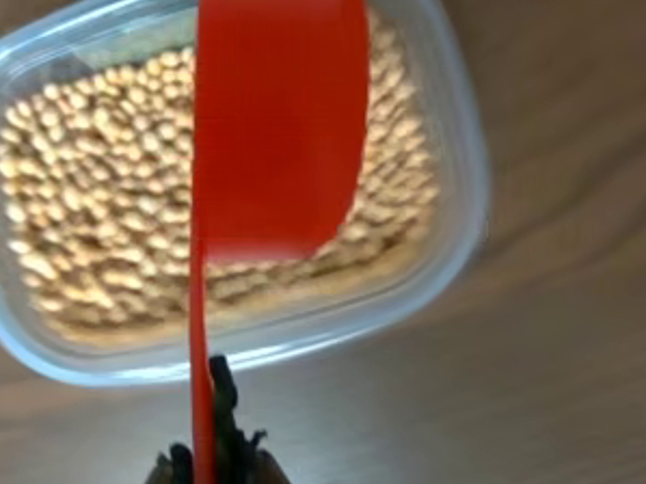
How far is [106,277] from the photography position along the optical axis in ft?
0.732

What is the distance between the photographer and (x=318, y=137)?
4.58 inches

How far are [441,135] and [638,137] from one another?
0.101m

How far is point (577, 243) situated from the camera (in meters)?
0.283

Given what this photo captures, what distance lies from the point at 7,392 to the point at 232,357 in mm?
129

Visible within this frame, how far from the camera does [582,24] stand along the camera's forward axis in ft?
0.916

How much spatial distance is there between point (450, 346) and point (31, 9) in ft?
0.708

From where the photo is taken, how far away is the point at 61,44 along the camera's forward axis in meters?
0.209

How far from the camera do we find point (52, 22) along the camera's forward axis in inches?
8.09

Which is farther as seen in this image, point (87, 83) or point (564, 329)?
point (564, 329)

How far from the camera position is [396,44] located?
8.75 inches

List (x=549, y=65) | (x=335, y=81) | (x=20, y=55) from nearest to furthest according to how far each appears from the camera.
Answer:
1. (x=335, y=81)
2. (x=20, y=55)
3. (x=549, y=65)

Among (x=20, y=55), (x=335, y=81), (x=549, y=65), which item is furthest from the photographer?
(x=549, y=65)

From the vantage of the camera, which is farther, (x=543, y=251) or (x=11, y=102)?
(x=543, y=251)

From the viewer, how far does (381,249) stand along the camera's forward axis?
0.228 m

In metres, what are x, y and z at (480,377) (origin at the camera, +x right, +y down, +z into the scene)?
(0.059, 0.052, 0.284)

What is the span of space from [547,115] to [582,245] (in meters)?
0.050

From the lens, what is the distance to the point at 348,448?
0.933ft

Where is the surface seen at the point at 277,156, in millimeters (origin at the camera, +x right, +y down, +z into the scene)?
(-8, -14, 114)

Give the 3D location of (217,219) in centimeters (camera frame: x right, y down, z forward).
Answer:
(-1.8, -0.4, 11.4)

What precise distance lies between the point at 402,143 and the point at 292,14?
0.388ft

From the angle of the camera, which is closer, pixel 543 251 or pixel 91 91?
pixel 91 91

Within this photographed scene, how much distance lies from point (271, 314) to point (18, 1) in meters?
0.171
